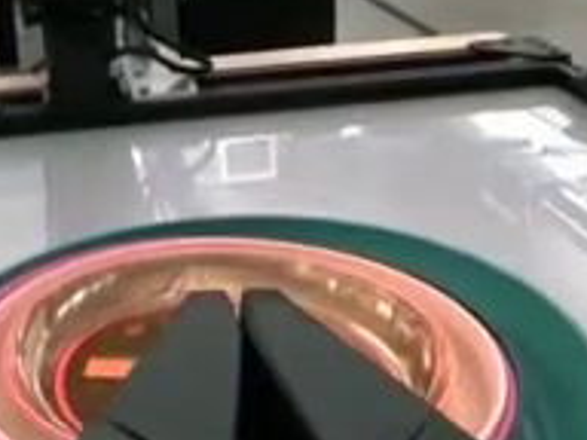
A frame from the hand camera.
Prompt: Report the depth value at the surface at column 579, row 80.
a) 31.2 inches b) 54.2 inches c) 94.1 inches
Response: a

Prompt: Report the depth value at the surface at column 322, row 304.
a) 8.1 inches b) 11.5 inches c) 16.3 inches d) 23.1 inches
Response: c

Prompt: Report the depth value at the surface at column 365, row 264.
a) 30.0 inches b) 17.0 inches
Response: b

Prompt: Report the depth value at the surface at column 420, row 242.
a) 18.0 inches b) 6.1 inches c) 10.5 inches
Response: a

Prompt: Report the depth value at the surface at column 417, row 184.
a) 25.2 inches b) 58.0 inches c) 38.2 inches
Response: a

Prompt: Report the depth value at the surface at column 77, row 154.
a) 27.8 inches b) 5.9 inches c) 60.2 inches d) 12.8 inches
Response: a

